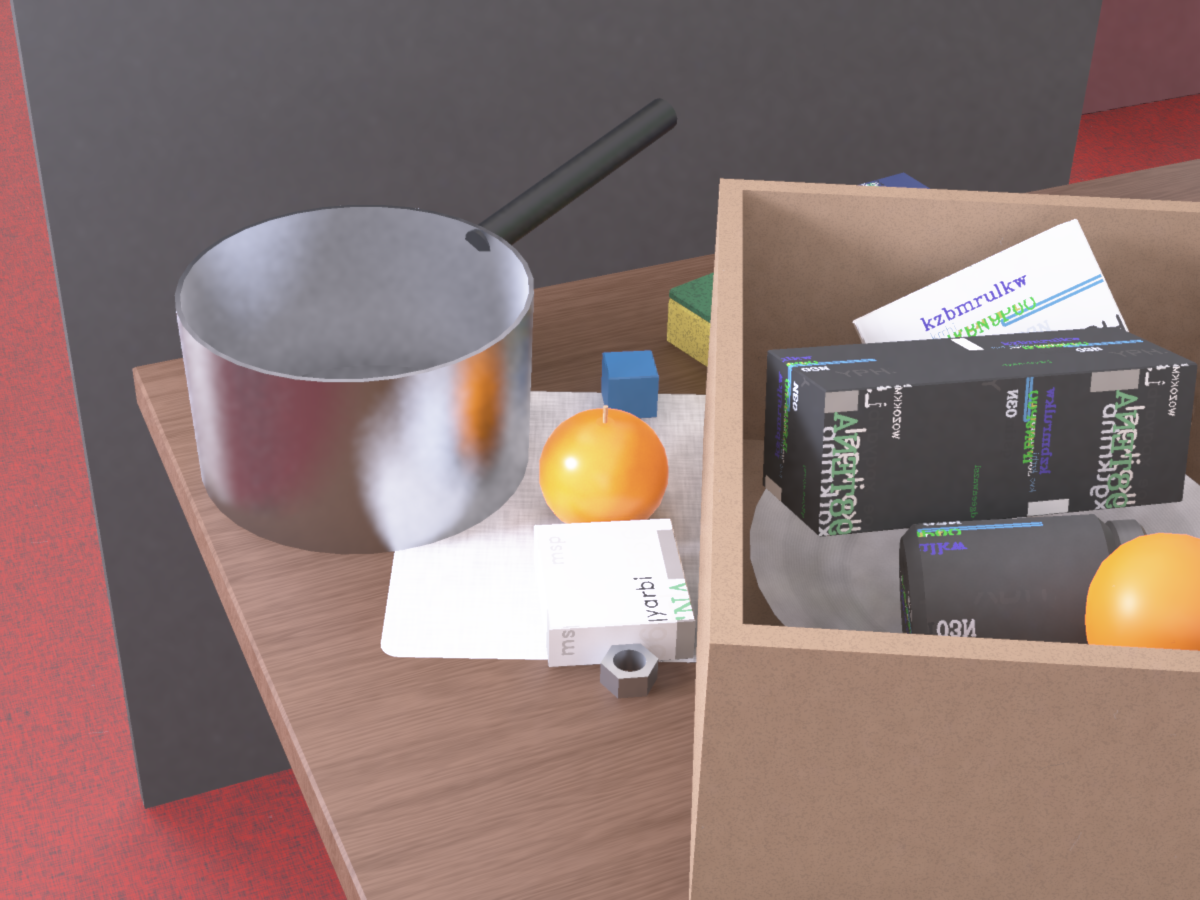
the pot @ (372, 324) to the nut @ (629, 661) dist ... 32.6 cm
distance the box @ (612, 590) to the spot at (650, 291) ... 36.2 cm
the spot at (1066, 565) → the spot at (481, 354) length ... 33.5 cm
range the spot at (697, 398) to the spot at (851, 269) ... 15.5 cm
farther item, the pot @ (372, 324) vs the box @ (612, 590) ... The pot
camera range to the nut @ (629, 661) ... 95.2 cm
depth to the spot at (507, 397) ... 102.9 cm
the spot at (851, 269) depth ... 105.5 cm
